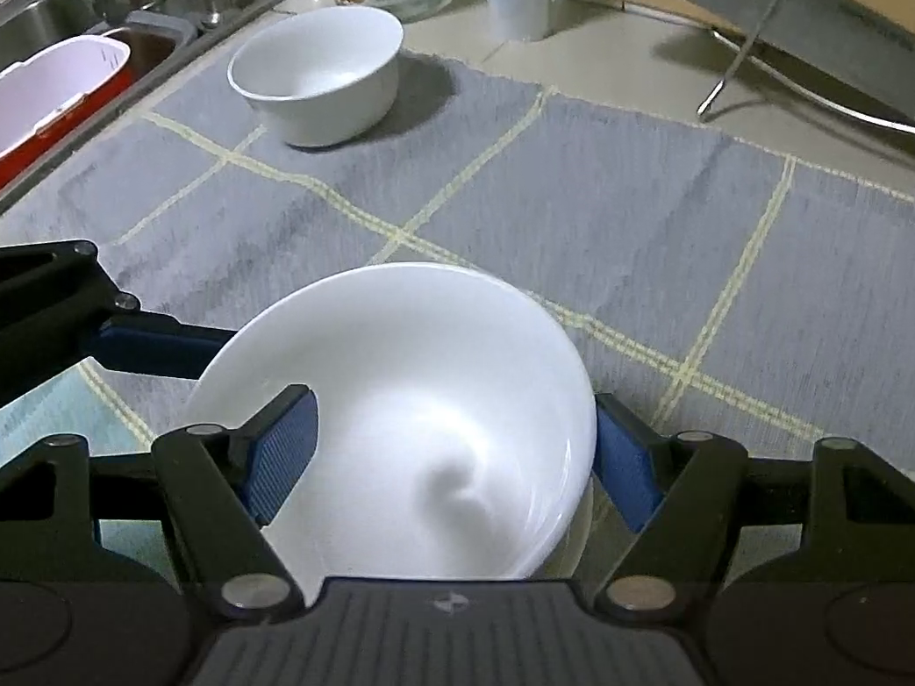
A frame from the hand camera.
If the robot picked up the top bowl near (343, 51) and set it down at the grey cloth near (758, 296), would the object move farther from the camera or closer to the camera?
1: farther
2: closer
2

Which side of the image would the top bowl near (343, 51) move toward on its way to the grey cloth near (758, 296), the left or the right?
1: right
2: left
1

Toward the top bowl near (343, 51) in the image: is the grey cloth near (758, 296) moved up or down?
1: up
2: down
1

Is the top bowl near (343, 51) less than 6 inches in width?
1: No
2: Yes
2

